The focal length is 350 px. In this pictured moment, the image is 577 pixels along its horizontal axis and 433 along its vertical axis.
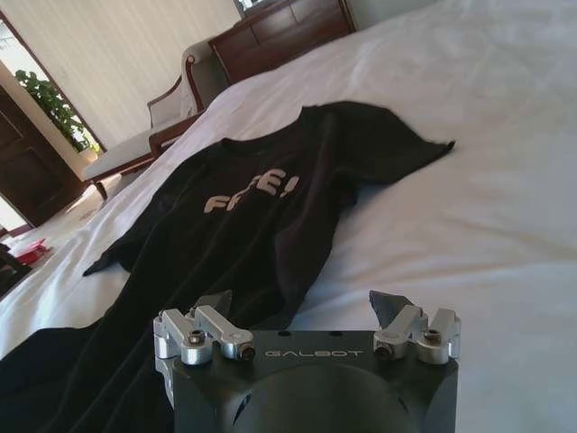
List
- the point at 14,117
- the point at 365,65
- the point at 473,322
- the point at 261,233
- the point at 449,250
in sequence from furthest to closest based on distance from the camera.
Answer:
the point at 14,117 > the point at 365,65 > the point at 261,233 > the point at 449,250 > the point at 473,322

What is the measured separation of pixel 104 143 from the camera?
420.9 centimetres

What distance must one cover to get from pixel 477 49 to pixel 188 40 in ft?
10.98

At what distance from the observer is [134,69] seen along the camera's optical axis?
11.895 ft

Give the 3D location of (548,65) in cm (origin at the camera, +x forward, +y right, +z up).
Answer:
(44.6, 33.6, 19.6)

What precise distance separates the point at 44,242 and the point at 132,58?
1.99 metres

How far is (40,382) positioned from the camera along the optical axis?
1.128 feet

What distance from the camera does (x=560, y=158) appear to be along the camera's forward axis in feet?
0.94

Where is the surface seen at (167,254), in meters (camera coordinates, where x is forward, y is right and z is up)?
(0.433, -0.143, -0.044)

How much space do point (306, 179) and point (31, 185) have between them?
482.4 centimetres

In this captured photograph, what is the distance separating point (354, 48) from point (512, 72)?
0.71m

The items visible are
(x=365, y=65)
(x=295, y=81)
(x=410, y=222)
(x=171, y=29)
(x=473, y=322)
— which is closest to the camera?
(x=473, y=322)

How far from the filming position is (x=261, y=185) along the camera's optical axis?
50.3 centimetres

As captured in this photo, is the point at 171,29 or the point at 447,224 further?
the point at 171,29

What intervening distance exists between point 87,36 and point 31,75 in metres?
1.81

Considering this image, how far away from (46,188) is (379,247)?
505.0 cm

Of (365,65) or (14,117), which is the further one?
(14,117)

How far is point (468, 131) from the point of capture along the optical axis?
0.41m

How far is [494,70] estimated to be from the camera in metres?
0.51

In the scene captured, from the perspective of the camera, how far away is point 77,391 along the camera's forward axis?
0.30 m

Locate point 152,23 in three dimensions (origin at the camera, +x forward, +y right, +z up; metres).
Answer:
(3.336, -1.249, 1.858)

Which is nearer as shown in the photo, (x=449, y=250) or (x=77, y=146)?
(x=449, y=250)

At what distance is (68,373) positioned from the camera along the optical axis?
344 millimetres
